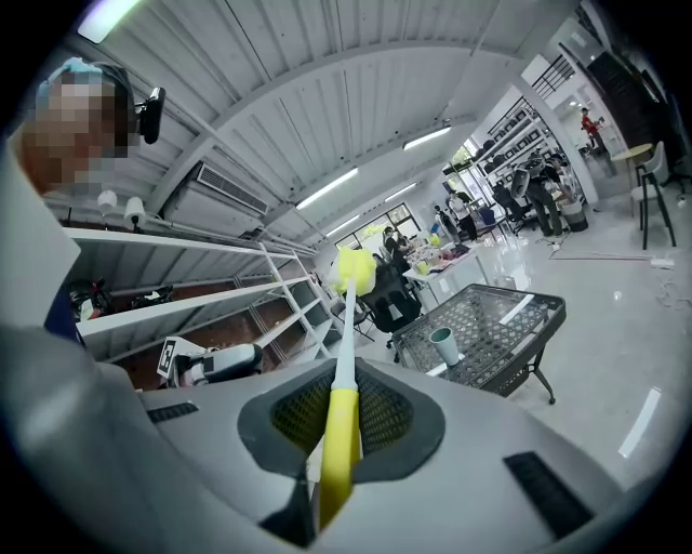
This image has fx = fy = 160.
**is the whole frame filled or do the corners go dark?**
The corners go black, as you'd get with a fisheye lens.

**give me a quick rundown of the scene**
It's a wide fisheye view of a bright workspace with a ribbed, sloping ceiling and a shiny pale floor. A grey gripper holds a yellow and white stick with a fluffy yellow end, and there's a dark patterned table to the right. People and cluttered desks are in the background, with white shelving on the left.

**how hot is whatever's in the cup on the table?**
Can't tell the temperature from a photo.

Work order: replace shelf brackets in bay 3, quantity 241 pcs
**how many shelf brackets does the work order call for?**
It calls for 241 pcs.

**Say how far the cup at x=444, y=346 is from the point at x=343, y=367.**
approx 1.6 ft

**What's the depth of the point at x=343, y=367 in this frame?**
Looks like 0.3 ft.

